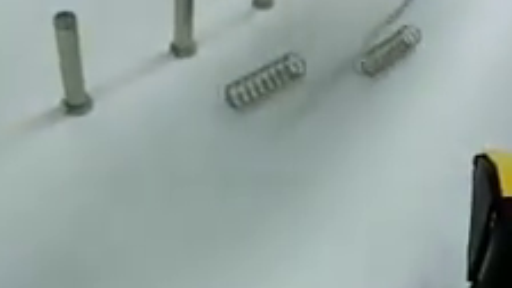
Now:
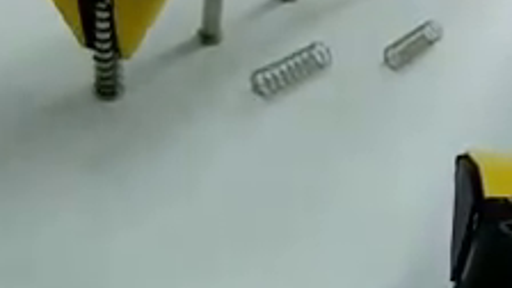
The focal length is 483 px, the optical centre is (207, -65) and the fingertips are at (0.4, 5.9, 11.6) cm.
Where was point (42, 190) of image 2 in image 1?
[23, 202]
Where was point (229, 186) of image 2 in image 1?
[204, 199]
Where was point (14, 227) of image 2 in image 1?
out of view
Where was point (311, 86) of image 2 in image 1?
[286, 96]
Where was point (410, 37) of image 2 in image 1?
[388, 43]
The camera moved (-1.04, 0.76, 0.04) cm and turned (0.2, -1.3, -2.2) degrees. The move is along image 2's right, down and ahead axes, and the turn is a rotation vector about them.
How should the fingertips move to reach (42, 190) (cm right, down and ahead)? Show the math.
In image 1: (23, 202)
Lens distortion: too large to triangulate
Estimated depth: about 17.9 cm
Right of the camera: about -7.1 cm
Down from the camera: about 11.0 cm
Offset = (right, down, depth) - fingertips = (-7.1, 11.0, 17.9) - (0.4, 5.9, 11.6) = (-7.5, 5.1, 6.3) cm
Is that point where the fingertips would close? no
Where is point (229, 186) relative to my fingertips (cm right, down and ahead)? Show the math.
In image 1: (204, 199)
Lens distortion: too large to triangulate
Estimated depth: about 19.2 cm
Right of the camera: about 1.0 cm
Down from the camera: about 11.0 cm
Offset = (right, down, depth) - fingertips = (1.0, 11.0, 19.2) - (0.4, 5.9, 11.6) = (0.6, 5.1, 7.6) cm
Is that point where the fingertips would close? no
